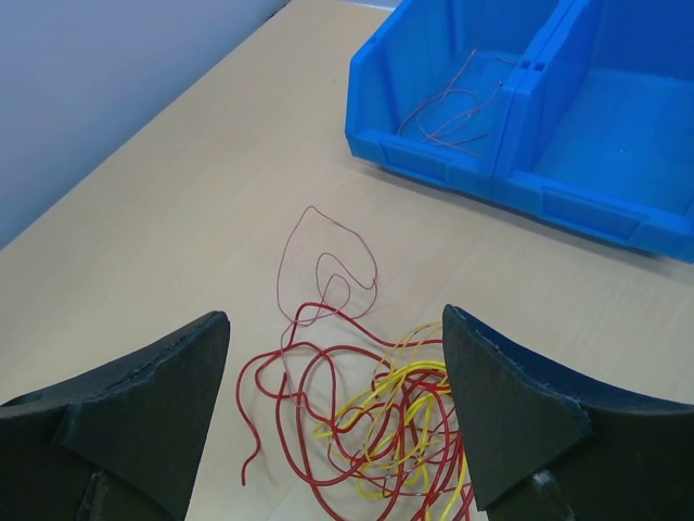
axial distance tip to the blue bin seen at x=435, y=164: 23 cm
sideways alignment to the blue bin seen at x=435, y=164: right: 8 cm
